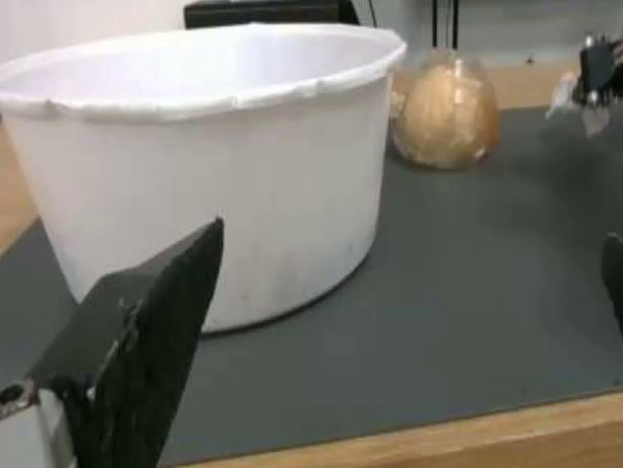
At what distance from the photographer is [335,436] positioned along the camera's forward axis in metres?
0.189

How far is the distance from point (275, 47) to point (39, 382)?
1.068 feet

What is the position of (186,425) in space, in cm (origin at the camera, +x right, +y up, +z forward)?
(-4.9, -5.8, 20.3)

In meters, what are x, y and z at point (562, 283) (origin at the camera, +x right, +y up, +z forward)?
(0.133, -0.019, 0.245)

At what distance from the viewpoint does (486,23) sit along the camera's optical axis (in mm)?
2973

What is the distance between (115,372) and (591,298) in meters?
0.225

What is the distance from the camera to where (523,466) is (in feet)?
0.593

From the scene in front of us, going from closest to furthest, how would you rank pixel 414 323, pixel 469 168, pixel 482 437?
1. pixel 482 437
2. pixel 414 323
3. pixel 469 168

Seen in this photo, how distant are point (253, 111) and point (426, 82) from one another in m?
0.242

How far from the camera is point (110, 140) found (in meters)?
0.201

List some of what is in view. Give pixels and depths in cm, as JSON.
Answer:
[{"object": "bowl", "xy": [191, 158], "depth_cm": 20.1}, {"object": "knotted bag", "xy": [446, 112], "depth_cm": 38.4}]

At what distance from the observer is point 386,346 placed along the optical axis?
0.734ft

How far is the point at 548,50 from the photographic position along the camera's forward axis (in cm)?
301.9

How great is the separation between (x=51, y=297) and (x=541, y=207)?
30.5 centimetres

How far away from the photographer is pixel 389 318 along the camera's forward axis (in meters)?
0.240

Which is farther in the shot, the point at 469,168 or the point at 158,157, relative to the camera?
the point at 469,168

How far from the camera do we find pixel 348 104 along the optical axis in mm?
222

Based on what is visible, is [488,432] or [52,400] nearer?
[52,400]
